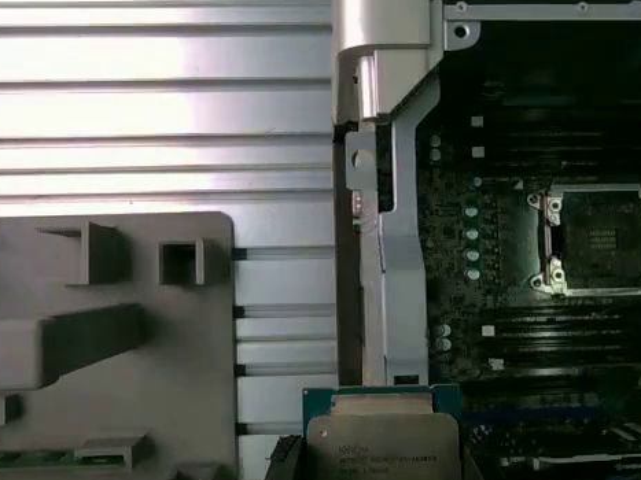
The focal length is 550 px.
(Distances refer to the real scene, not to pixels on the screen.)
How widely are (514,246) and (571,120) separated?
9.5cm

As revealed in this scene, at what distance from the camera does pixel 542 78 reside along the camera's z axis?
0.31 m

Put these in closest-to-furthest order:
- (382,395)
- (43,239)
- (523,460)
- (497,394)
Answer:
(382,395) → (523,460) → (497,394) → (43,239)

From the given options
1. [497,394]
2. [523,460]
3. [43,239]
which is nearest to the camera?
[523,460]

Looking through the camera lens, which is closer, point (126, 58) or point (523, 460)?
point (523, 460)

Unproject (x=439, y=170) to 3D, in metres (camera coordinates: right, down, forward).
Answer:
(0.080, -0.046, 0.361)

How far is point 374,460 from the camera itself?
14.9 cm

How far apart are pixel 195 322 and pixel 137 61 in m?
0.19

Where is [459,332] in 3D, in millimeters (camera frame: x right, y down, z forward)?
(91, 61, 353)

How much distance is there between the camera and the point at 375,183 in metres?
0.23

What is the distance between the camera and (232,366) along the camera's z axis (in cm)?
37.0

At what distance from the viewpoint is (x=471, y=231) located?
0.35 meters

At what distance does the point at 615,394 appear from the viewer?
1.146ft

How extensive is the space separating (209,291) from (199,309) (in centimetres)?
1.4

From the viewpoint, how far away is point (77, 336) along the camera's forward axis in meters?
0.28

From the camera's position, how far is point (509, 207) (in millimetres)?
354

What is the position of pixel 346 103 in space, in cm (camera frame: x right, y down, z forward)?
(1.4, -7.2, 28.7)

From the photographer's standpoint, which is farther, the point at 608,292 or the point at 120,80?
the point at 120,80

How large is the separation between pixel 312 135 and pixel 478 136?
0.11 meters

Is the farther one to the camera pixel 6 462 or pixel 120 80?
pixel 120 80

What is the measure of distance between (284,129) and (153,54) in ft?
0.35

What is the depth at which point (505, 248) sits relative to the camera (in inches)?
13.99

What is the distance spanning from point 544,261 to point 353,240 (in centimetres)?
12.8
